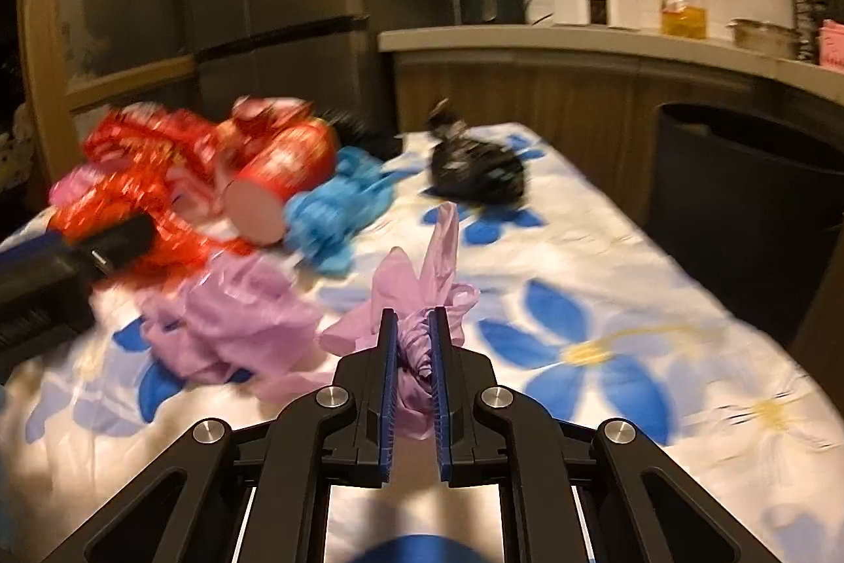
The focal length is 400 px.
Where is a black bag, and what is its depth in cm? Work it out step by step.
Position in the image: (477, 167)
Edges: (431, 152), (516, 153)
Span in the image = sqrt((516 - 431)^2 + (153 - 152)^2) = 85 px
Actual span ≈ 6.8 cm
Distance from the camera = focal length * actual span / span in the image = 400 * 6.8 / 85 = 32.0 cm
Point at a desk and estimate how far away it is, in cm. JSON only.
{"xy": [647, 330], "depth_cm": 17.3}
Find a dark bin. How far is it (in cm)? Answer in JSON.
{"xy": [745, 213], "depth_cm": 21.2}
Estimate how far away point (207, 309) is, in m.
0.160
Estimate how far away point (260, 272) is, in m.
0.168
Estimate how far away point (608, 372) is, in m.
0.154
